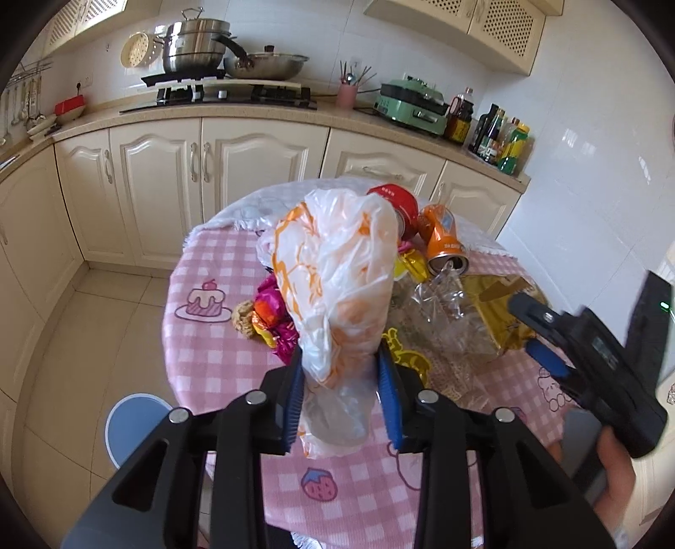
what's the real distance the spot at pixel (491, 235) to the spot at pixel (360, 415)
1.161m.
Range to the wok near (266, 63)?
0.630m.
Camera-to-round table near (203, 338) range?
0.189m.
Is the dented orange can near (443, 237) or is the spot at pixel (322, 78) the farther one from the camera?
The spot at pixel (322, 78).
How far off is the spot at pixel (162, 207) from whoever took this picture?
0.792m.
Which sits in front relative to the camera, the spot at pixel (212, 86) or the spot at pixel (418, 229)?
The spot at pixel (418, 229).
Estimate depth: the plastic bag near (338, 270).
0.088m.
